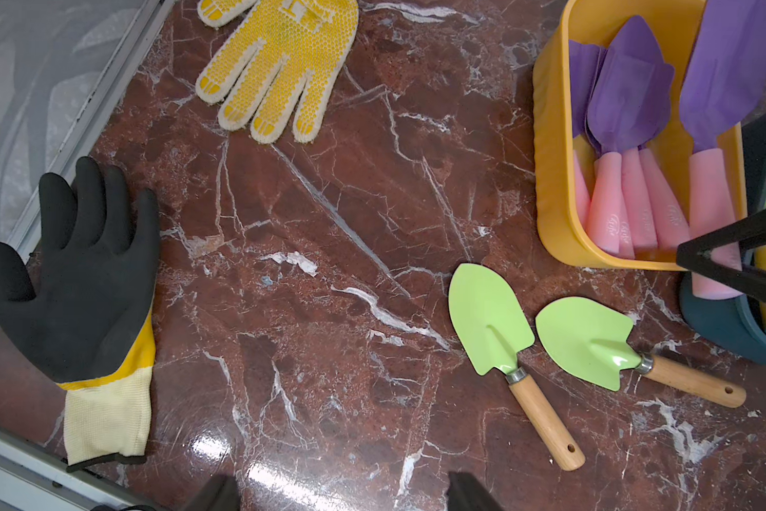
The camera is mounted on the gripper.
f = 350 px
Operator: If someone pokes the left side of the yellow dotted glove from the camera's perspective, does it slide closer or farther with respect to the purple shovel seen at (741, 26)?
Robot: closer
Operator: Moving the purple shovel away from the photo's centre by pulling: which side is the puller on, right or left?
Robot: right
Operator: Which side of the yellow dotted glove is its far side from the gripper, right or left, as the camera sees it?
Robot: left
